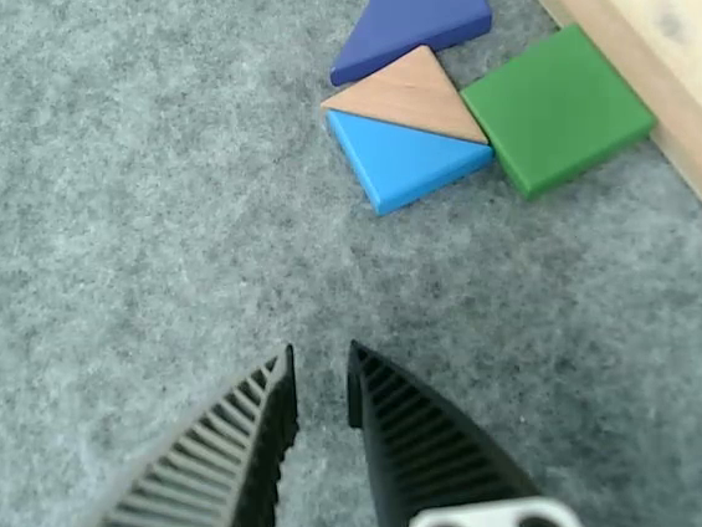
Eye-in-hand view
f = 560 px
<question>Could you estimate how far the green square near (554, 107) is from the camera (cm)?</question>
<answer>around 14.8 cm</answer>
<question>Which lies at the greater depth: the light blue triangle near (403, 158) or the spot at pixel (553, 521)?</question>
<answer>the light blue triangle near (403, 158)</answer>
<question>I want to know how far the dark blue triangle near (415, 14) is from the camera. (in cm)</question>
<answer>around 16.3 cm</answer>
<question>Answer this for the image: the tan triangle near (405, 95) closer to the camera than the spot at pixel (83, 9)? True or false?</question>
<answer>true</answer>
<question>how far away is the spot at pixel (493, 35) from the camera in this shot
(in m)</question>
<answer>around 0.166 m</answer>
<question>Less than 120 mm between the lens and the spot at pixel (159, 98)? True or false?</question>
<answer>false</answer>
